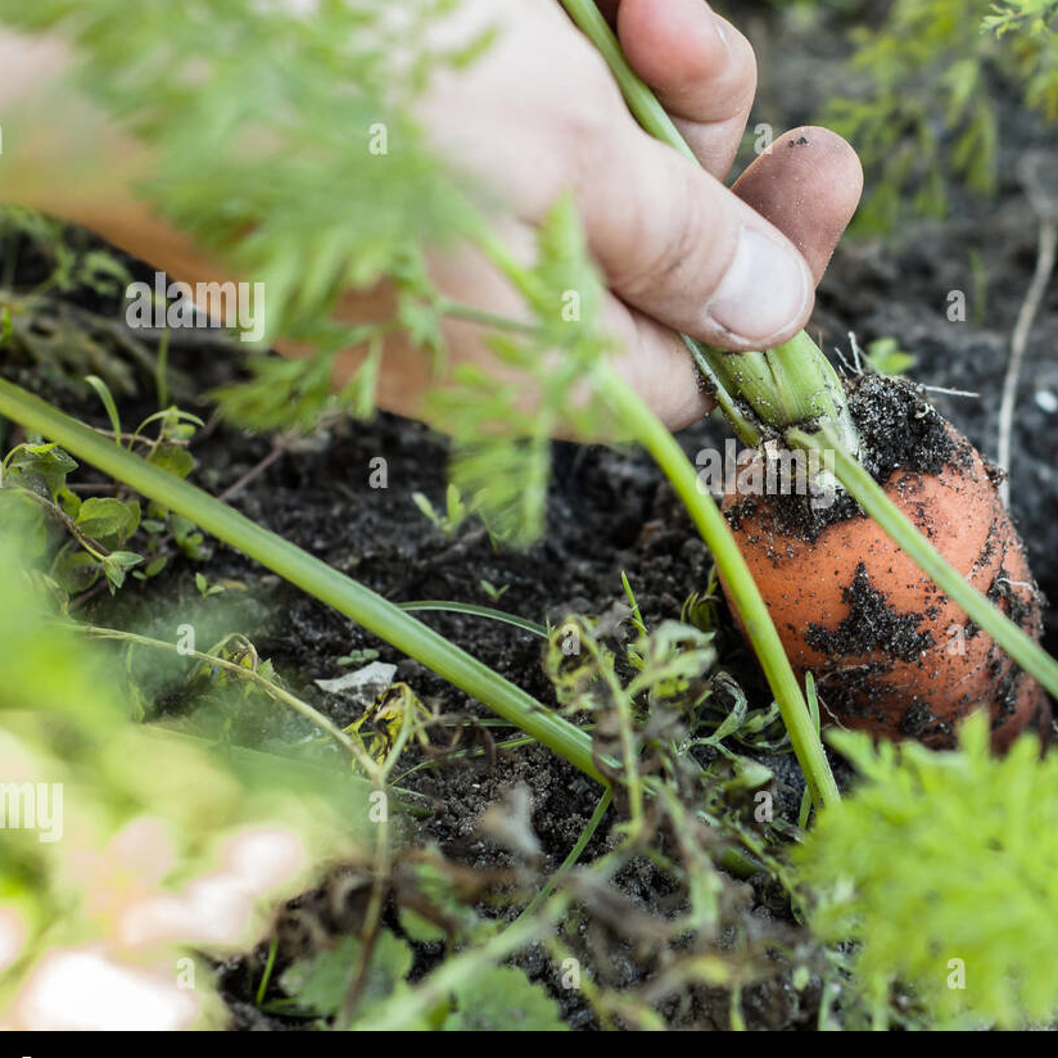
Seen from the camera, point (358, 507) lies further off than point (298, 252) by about 18.6 centimeters.
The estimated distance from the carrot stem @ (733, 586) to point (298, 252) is 8.7 centimeters.
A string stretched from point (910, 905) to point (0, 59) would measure 17.3 centimeters.
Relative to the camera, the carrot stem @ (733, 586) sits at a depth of 27.9 centimeters.
